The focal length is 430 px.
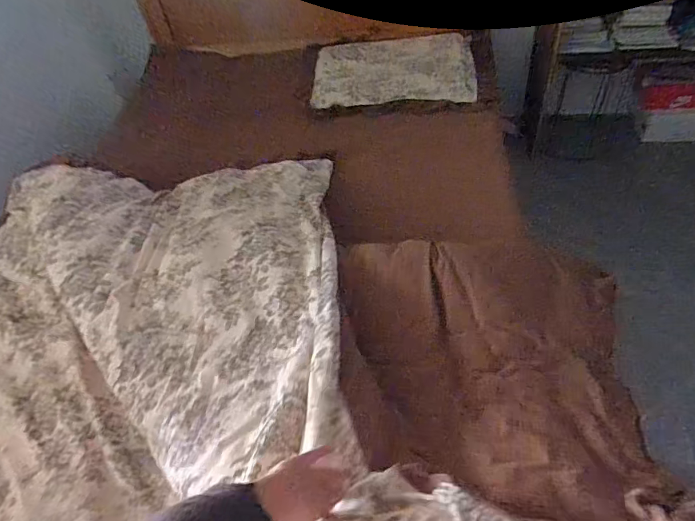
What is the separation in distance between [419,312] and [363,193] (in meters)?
0.571

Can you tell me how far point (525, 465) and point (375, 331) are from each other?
40.1cm

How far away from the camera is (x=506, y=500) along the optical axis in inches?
22.47

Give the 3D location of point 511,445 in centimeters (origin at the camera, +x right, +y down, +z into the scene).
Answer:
(25.4, 28.7, 65.0)

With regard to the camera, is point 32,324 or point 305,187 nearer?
point 32,324

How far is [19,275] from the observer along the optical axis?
4.009 ft

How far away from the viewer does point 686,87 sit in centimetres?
168.6

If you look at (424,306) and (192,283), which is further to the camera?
(192,283)

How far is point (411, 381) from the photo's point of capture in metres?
0.813

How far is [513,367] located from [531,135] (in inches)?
57.28

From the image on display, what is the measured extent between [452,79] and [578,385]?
123.5cm

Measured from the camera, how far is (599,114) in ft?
6.050

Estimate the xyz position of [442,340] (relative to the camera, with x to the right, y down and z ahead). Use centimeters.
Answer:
(19.7, 16.5, 87.9)

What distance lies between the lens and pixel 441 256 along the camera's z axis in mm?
1002

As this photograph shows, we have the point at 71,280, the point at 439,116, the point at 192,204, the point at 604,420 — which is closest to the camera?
the point at 604,420

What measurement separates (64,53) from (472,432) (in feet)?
6.789

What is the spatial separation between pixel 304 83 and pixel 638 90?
141.9cm

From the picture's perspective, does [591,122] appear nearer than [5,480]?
No

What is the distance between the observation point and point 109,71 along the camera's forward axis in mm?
2025

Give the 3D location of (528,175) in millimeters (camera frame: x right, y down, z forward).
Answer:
(867, -405, 1997)

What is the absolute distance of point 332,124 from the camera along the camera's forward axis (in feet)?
5.539

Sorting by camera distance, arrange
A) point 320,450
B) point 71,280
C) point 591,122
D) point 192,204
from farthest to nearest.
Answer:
point 591,122, point 192,204, point 71,280, point 320,450

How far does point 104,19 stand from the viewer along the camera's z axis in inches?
75.77
